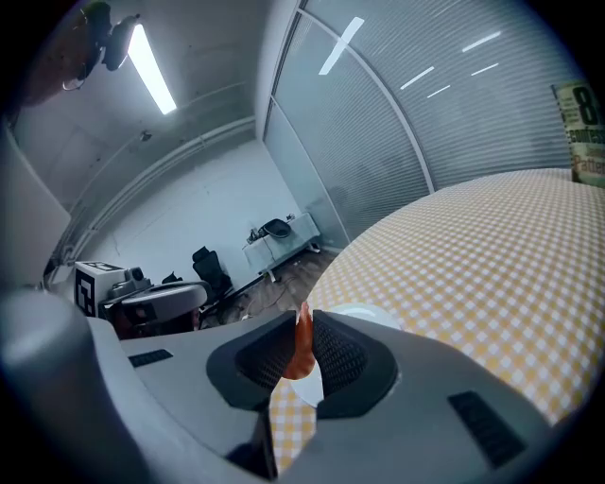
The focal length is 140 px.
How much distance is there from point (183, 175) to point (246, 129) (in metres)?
1.471

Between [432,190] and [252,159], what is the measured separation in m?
2.794

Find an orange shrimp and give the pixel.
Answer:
(302, 347)

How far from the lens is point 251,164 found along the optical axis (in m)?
2.441

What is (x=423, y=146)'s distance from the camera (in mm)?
557

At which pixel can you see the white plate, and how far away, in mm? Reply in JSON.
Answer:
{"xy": [368, 313], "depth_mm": 183}

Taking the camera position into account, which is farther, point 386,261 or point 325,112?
point 325,112

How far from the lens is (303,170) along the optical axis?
176.7cm

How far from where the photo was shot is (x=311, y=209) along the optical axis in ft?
7.245

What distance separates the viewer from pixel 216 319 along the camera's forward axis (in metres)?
1.965

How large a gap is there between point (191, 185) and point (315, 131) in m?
2.426

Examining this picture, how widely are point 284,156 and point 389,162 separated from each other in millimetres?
1684

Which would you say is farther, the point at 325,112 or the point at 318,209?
the point at 318,209

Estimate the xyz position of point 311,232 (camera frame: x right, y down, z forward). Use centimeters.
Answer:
(13.3, -15.5, 238.5)

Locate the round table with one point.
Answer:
(473, 256)

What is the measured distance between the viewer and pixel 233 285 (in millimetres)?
2498

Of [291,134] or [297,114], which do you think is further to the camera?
[291,134]

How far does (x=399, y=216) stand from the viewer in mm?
451

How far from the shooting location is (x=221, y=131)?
184.8 cm

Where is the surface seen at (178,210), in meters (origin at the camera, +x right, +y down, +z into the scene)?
(-2.329, -0.577, 2.134)
